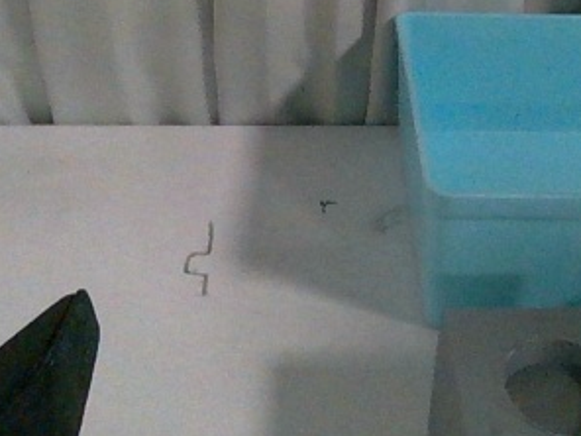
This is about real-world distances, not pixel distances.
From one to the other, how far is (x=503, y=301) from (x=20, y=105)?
0.417m

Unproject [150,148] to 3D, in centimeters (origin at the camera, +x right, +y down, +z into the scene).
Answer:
(-11.0, -5.6, 61.9)

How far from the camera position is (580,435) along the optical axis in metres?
0.319

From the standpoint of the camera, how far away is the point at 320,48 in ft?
1.955

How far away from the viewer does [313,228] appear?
21.08 inches

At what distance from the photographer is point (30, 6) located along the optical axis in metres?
0.575

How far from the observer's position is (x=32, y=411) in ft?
0.282

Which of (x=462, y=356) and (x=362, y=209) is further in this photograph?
(x=362, y=209)

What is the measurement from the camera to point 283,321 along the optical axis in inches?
18.44

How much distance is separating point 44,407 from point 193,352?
368 millimetres

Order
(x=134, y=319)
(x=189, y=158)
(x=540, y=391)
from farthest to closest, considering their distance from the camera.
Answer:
(x=189, y=158)
(x=134, y=319)
(x=540, y=391)

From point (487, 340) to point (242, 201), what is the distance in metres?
0.257

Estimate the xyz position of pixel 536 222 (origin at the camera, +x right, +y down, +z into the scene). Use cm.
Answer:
(12.7, 0.2, 39.9)

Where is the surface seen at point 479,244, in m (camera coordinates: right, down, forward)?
(0.100, 0.013, 0.411)

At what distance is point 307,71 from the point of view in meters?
0.612

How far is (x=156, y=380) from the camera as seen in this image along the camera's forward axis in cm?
43.6

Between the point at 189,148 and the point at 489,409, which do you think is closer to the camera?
the point at 489,409

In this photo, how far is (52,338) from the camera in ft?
0.298

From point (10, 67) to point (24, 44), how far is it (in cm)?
2.5

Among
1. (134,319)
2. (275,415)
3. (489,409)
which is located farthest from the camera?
(134,319)

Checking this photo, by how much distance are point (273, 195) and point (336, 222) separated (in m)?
0.054

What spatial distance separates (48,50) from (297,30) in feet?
0.628

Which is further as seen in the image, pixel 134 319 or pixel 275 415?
pixel 134 319
